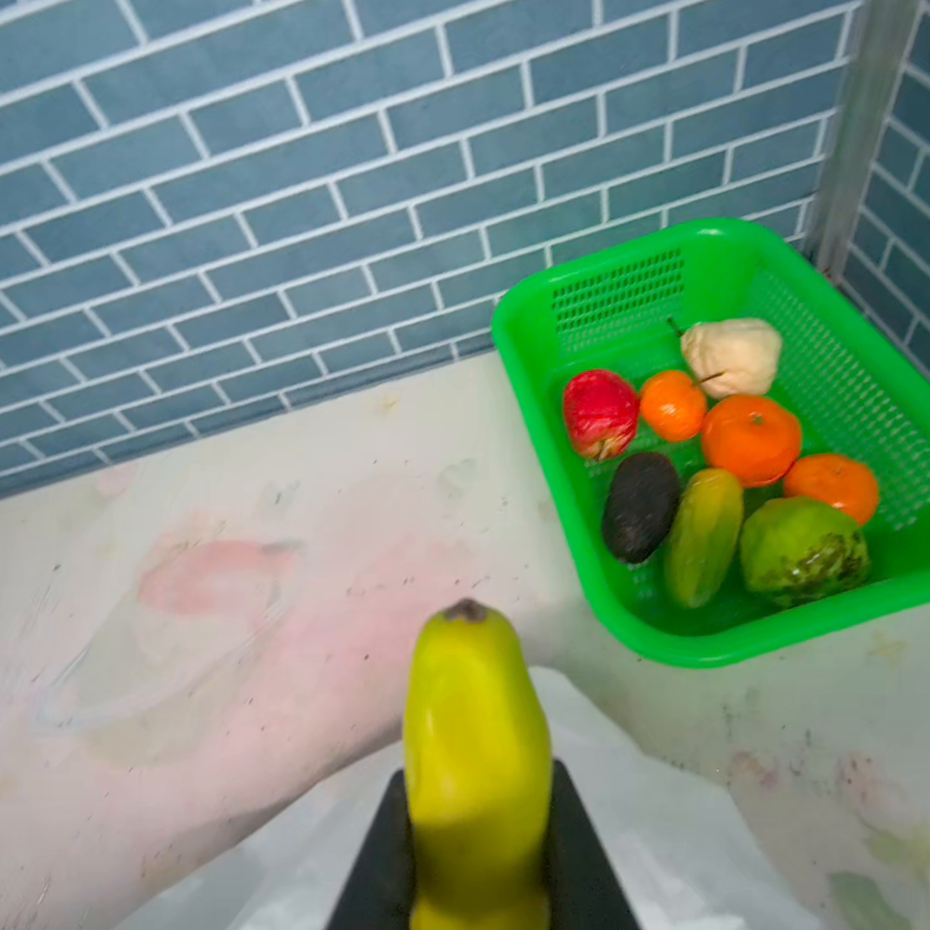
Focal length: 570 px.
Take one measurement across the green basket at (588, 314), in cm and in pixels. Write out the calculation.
Physical size ~ 26.4 cm
Edges: (556, 501), (917, 372)
Apparent size = sqrt((917 - 556)**2 + (501 - 372)**2) = 383 px
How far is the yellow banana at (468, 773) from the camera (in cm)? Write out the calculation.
Physical size ~ 2.1 cm
Edges: (405, 773), (550, 773)
Apparent size = 550 - 405 = 145 px
Distance = focal length * physical size / apparent size = 570 * 2.1 / 145 = 8.3 cm
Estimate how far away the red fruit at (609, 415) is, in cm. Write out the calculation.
Physical size ~ 6.3 cm
Edges: (564, 415), (638, 415)
Apparent size = 638 - 564 = 74 px
Distance = focal length * physical size / apparent size = 570 * 6.3 / 74 = 48.5 cm
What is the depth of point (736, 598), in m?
0.42
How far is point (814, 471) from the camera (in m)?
0.43
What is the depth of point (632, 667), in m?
0.42
